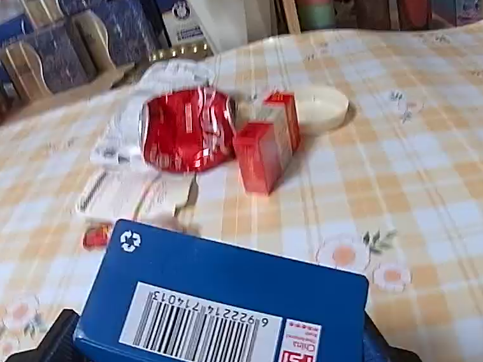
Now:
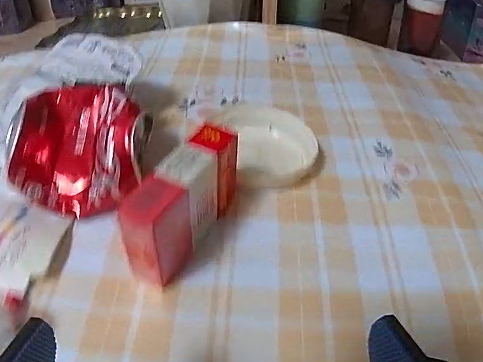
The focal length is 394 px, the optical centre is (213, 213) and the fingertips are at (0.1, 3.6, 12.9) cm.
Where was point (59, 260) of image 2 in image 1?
[193, 195]
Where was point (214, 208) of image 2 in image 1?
[289, 146]
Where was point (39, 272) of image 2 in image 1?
[181, 203]
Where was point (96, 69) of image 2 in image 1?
[183, 82]
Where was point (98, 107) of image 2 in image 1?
[196, 101]
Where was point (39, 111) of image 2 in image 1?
[156, 109]
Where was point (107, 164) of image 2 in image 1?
[214, 129]
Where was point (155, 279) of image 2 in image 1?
[262, 189]
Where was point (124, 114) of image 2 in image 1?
[218, 99]
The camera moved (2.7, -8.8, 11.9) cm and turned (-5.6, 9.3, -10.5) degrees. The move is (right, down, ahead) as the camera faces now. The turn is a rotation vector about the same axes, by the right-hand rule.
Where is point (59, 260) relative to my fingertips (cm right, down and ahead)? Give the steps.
In image 1: (193, 195)
Lens distortion: small
Corrected for the turn = (193, 195) rotated by (5.6, -9.3, 10.5) degrees = (135, 146)
Parallax in y = 146 - 260 = -114 px
Pixels from centre = 146 - 213 = -67 px
Depth = (focal length * move down - pixels from centre * move ahead) / parallax = (394 * (-8.8) - (-67) * 11.9) / (-114) = (-3467.2 - (-797.3)) / (-114) = -2669.9 / (-114) = 23.4 cm
Right of the camera ≈ -9.7 cm
Down from the camera ≈ 3.0 cm
Offset = (right, down, depth) - fingertips = (-9.7, 3.0, 23.4) - (0.1, 3.6, 12.9) = (-9.8, -0.6, 10.5) cm
Is that point where the fingertips would close? no
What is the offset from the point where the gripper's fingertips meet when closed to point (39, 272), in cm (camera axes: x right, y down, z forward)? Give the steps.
In image 1: (181, 203)
Lens distortion: significant, but it mostly cancels in the depth
Corrected for the turn = (181, 203) rotated by (5.6, -9.3, 10.5) degrees = (121, 152)
Parallax in y = 152 - 272 = -120 px
Pixels from centre = 152 - 213 = -61 px
Depth = (focal length * move down - pixels from centre * move ahead) / parallax = (394 * (-8.8) - (-61) * 11.9) / (-120) = (-3467.2 - (-725.9)) / (-120) = -2741.3 / (-120) = 22.8 cm
Right of the camera ≈ -10.9 cm
Down from the camera ≈ 3.7 cm
Offset = (right, down, depth) - fingertips = (-10.9, 3.7, 22.8) - (0.1, 3.6, 12.9) = (-11.0, 0.1, 9.9) cm
Is that point where the fingertips would close? no
